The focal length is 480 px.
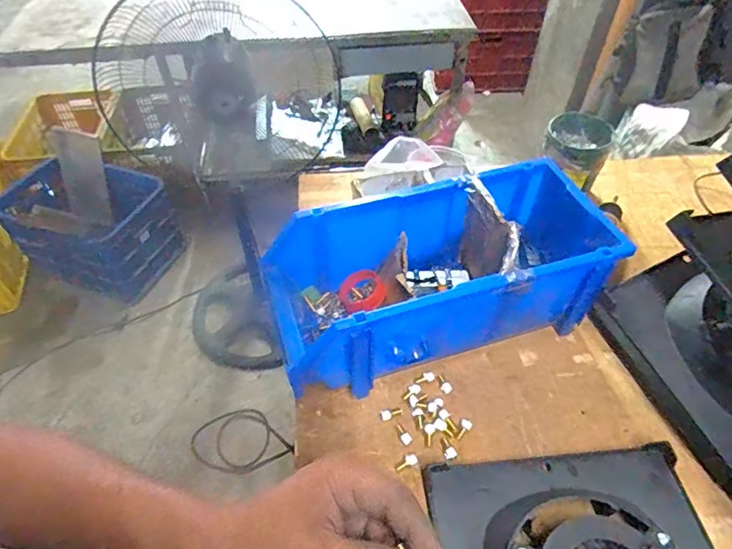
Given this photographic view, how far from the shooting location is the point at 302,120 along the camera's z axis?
6.974 feet

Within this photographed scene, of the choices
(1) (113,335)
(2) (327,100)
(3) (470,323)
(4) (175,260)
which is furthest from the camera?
(2) (327,100)

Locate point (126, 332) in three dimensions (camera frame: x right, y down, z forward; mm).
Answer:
(-841, 204, 1670)

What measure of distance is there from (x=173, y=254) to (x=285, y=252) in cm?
131.1

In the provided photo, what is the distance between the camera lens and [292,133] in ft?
7.16

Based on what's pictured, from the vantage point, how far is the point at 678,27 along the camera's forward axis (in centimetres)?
119.1

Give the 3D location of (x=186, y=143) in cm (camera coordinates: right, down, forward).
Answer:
(-72.7, -53.0, 192.5)

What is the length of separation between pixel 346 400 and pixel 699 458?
0.45m

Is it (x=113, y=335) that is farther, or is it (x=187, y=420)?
(x=113, y=335)

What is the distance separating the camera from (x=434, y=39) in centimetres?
160.0

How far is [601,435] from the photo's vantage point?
60.9cm

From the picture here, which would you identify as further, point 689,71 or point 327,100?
point 327,100

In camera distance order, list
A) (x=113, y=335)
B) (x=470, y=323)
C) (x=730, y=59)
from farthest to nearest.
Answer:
1. (x=113, y=335)
2. (x=730, y=59)
3. (x=470, y=323)

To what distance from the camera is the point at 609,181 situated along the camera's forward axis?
0.94m

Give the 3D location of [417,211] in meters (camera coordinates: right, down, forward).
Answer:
(0.076, -0.092, 0.696)

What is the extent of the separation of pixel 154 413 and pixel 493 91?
225.9 cm

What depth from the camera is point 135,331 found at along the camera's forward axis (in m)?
1.67

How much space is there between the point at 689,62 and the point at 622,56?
0.16 meters

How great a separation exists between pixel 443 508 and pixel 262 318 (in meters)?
1.19

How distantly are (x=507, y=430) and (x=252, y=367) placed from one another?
1110 millimetres

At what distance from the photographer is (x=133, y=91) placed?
6.796 feet

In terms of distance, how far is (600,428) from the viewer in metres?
0.61

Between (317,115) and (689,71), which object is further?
(317,115)
